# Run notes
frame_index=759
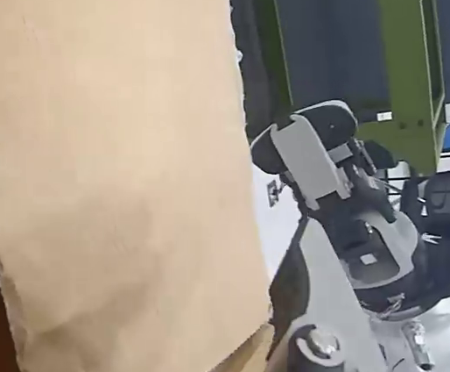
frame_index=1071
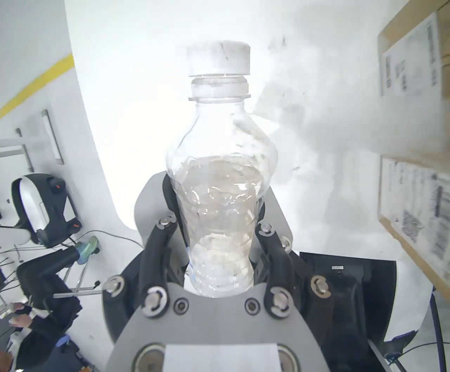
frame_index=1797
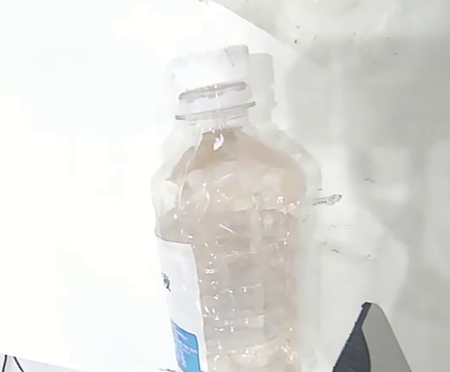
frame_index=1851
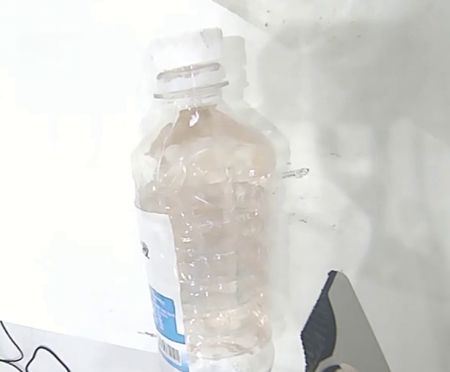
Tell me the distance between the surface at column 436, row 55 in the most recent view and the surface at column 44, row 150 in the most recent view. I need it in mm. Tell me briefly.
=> 203 millimeters
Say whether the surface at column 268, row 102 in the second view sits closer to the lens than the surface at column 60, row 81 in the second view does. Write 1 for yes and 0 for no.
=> 1
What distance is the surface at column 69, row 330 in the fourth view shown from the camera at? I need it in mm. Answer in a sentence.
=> Its depth is about 265 millimeters.
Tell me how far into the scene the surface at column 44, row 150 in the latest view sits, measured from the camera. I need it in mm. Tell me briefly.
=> Estimated at 218 millimeters.
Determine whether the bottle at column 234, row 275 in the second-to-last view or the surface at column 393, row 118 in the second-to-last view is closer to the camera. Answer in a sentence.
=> The closer one is the bottle at column 234, row 275 in the second-to-last view.
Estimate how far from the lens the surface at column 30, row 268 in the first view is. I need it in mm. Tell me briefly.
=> About 114 millimeters.
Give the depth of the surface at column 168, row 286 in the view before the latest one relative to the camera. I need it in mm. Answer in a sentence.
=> The depth is 170 millimeters.
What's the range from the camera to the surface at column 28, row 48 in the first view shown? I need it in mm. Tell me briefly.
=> Estimated at 115 millimeters.
